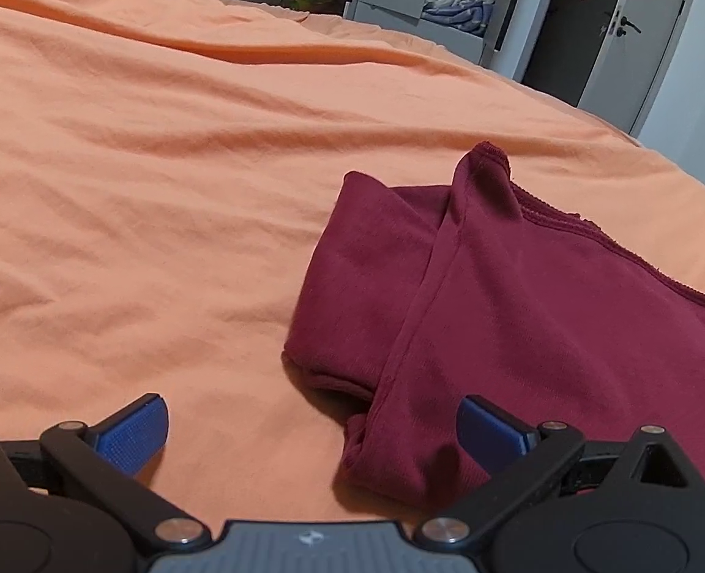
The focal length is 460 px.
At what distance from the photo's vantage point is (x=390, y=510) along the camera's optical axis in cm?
14.8

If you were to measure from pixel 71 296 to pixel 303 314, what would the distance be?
0.099 meters

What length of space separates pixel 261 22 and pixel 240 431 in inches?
24.18

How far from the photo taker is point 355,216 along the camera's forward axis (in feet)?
0.823

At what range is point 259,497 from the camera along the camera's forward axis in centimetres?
13.7

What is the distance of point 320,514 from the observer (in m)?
0.138

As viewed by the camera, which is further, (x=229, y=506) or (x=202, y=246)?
(x=202, y=246)

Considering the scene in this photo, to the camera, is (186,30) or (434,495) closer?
(434,495)

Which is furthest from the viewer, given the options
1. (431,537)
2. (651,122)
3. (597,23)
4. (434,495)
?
(597,23)

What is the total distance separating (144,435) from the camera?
0.108m

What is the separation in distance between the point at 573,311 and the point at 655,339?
0.231 ft

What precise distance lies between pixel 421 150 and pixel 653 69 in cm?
287.9

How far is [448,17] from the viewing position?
243.5 centimetres

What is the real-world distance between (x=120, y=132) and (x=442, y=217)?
0.213 metres

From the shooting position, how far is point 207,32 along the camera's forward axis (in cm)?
49.6

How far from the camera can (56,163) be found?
205 millimetres

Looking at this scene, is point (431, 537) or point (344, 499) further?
point (344, 499)

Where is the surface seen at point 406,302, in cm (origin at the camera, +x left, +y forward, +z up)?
(-2.5, 21.6, -0.7)

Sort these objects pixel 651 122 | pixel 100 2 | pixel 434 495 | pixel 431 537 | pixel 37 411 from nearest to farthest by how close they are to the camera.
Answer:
pixel 431 537
pixel 37 411
pixel 434 495
pixel 100 2
pixel 651 122

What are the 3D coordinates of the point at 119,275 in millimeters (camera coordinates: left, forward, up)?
(101, 182, 5)

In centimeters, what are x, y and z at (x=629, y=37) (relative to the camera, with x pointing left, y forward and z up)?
(-148.0, 181.9, 128.8)

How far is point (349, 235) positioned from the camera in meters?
0.239

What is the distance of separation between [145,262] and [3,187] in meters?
0.084
